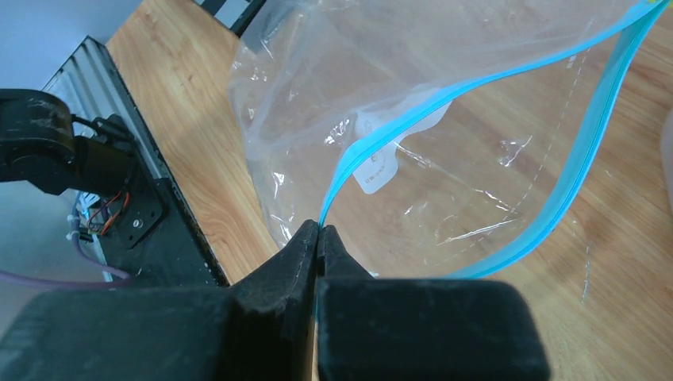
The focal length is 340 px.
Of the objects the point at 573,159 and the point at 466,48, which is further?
the point at 466,48

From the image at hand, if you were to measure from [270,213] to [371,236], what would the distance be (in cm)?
10.7

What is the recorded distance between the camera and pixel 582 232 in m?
0.23

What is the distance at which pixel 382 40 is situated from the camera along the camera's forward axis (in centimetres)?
33.6

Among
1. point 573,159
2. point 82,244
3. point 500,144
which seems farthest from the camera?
point 82,244

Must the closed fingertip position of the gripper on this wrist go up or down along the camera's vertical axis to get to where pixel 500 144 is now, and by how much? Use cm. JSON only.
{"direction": "up", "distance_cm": 5.2}

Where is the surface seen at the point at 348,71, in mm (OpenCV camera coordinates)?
(15, -119, 343)

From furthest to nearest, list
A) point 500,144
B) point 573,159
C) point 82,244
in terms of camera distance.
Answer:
1. point 82,244
2. point 500,144
3. point 573,159

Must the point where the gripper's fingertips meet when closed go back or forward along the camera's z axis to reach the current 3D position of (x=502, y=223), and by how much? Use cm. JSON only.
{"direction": "forward", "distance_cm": 10.3}

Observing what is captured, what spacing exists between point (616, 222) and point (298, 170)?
0.25 m

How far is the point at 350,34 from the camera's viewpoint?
354mm

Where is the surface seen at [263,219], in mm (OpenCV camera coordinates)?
(-70, 31, 340)

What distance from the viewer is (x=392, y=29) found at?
33.5cm

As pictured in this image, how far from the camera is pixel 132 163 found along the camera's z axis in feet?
1.37

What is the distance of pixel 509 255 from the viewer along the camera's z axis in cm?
24.1

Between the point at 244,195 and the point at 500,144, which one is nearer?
the point at 500,144

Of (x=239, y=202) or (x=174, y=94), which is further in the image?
(x=174, y=94)

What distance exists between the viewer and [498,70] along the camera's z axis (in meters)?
0.28

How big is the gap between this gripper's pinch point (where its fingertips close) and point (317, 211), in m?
0.17

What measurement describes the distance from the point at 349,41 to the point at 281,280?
1.055ft

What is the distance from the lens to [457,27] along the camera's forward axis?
0.31 m

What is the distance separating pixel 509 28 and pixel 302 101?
7.88 inches

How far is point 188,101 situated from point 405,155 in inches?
11.50

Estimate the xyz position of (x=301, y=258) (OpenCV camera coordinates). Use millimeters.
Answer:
(-9, 21, 101)

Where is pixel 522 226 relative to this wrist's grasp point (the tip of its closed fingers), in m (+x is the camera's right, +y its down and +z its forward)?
(0.144, 0.010, 0.098)

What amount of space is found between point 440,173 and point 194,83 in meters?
0.33

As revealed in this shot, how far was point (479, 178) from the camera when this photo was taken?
0.27 m
